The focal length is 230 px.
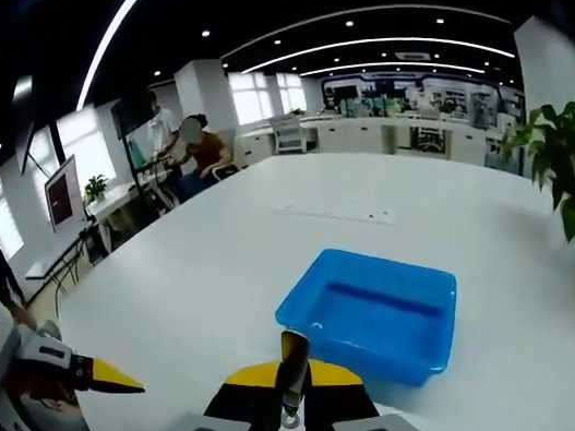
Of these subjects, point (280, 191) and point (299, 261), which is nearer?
point (299, 261)

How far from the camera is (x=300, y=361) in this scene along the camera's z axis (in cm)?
7.8

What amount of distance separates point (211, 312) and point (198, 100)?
14.698ft

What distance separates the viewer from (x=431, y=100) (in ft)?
11.824

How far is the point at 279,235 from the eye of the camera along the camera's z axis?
1.481 ft

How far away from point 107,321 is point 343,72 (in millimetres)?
6751

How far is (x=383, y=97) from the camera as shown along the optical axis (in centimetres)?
431.6

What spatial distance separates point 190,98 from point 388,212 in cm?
457.8

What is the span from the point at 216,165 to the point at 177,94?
11.059ft

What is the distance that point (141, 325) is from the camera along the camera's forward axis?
286mm

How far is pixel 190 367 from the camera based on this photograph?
214 millimetres

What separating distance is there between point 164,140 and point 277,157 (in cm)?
193.7

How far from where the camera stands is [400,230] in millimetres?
385

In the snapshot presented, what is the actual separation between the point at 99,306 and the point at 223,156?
1.972 metres

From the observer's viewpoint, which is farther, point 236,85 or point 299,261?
point 236,85

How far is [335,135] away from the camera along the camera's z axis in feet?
8.520

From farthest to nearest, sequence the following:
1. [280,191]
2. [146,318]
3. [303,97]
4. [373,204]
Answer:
[303,97] > [280,191] > [373,204] > [146,318]

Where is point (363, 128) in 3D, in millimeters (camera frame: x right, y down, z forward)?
(837, -1000, 2359)

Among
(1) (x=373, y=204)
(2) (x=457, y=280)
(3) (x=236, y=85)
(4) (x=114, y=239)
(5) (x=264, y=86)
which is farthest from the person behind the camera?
(5) (x=264, y=86)

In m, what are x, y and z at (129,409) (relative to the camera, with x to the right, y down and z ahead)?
(-0.199, 0.224, 0.152)

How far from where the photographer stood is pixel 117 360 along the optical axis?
222 mm

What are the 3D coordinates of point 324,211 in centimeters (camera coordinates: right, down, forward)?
(8.2, -1.0, 50.8)

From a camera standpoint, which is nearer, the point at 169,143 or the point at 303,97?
the point at 169,143
